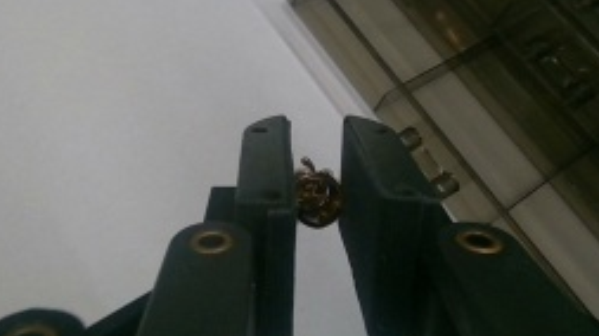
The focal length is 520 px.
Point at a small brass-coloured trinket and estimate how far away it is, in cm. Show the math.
Position in the image: (316, 195)
Endpoints: (319, 171), (319, 228)
Size in the image = 228 - 171 = 57 px
Physical size ≈ 1.0 cm
Distance = focal length · physical size / size in the image = 520 · 1.0 / 57 = 9.1 cm
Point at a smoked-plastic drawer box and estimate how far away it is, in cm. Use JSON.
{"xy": [574, 65], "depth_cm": 21.3}
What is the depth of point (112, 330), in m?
0.066
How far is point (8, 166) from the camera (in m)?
0.213
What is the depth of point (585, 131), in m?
0.225
